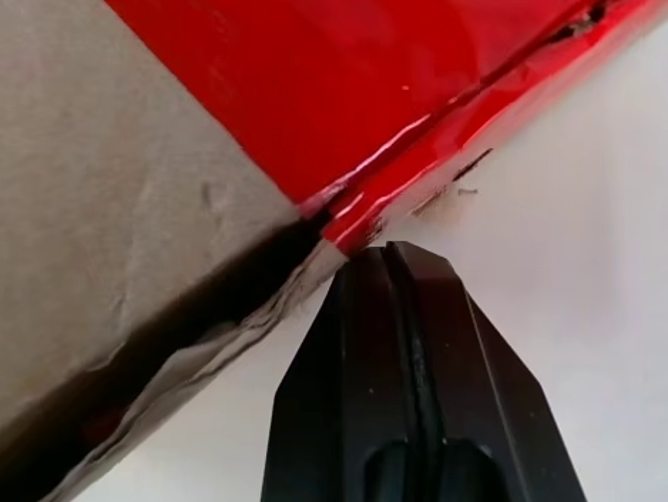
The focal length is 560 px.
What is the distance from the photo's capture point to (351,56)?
0.227ft

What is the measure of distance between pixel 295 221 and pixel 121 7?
0.035 metres

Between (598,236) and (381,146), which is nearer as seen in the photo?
(381,146)

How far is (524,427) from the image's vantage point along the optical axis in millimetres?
62

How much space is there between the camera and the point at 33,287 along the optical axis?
65 millimetres

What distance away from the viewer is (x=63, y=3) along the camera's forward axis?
7.0 cm

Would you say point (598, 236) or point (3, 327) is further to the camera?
point (598, 236)

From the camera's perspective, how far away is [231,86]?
68mm

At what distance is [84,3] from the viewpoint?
0.070 m

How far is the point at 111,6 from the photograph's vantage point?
69 mm

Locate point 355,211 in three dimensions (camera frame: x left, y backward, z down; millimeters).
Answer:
(-3, -68, -5)

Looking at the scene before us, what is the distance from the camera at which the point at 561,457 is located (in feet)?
0.198

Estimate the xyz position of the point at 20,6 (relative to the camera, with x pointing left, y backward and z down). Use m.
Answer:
(0.039, -0.070, -0.031)

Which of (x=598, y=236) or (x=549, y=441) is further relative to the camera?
(x=598, y=236)

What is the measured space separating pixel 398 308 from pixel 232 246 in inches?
0.84

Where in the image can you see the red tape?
[342,33]

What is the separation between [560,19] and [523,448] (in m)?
0.051
